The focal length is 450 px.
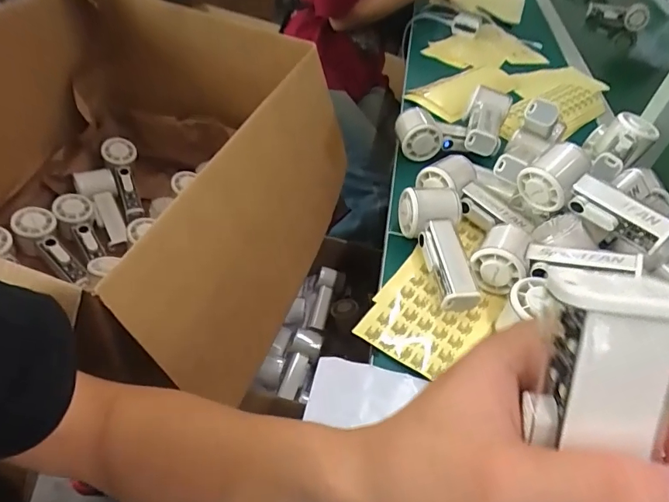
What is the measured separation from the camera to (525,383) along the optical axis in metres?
0.160

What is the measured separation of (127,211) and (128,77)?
0.258 metres

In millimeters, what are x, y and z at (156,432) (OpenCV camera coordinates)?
(-105, 107, 268)

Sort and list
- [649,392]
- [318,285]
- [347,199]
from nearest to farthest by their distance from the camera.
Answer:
[649,392], [318,285], [347,199]

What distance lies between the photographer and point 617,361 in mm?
138

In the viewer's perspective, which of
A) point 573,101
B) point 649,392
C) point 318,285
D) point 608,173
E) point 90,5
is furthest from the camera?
point 318,285

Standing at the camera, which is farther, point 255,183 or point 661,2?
point 661,2

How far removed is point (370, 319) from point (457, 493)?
0.302 metres

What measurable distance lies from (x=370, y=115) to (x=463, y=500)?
1267 millimetres

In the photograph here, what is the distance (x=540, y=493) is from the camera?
132 mm

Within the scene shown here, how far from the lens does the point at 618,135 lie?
594 mm

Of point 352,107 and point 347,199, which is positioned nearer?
point 352,107

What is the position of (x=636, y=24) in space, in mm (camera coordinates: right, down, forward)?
(869, -651, 1301)

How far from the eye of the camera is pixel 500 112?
692 mm

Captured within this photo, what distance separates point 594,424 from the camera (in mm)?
144

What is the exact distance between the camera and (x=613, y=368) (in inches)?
5.45

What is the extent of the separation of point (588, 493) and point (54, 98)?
85.6 centimetres

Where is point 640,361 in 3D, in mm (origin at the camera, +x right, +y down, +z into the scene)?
(93, 33, 136)

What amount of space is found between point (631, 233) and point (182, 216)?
17.64 inches

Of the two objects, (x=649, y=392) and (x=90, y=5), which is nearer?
(x=649, y=392)

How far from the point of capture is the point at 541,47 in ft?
3.528

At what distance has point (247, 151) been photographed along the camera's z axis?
1.421ft

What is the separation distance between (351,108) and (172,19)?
1.551 ft
